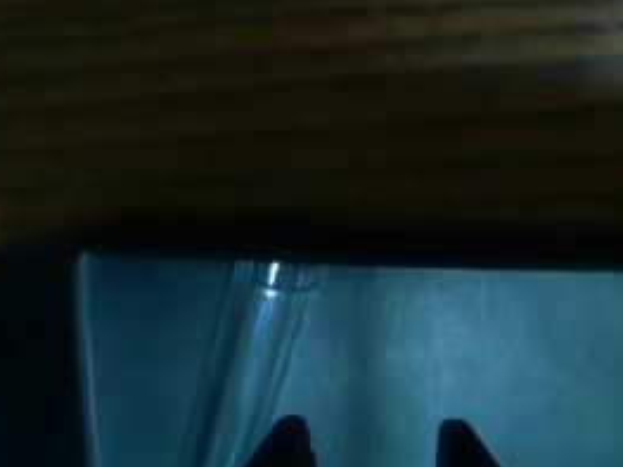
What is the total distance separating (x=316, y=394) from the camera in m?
0.17

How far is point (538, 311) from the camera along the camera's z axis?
0.509 ft

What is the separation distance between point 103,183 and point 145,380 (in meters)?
0.04

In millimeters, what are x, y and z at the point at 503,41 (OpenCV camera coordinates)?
(37, -36, 142)

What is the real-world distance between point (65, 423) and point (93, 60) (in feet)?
0.24

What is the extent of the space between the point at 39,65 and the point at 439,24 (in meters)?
0.08

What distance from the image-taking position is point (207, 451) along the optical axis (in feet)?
0.56

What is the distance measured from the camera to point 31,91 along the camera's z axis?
0.15 m

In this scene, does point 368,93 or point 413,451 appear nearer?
point 368,93

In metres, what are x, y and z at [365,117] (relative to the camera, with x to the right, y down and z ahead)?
(0.011, -0.023, 0.148)

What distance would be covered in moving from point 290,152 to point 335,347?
0.04 m

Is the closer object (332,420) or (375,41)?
(375,41)

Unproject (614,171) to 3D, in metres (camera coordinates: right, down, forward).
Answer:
(0.060, -0.012, 0.147)

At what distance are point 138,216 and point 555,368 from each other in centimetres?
9.1

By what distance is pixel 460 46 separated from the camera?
0.468ft

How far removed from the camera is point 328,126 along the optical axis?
5.88 inches

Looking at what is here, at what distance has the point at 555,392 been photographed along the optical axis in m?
0.16

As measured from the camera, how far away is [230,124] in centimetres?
15.1

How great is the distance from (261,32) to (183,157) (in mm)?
29

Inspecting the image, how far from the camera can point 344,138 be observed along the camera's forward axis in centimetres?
15.0
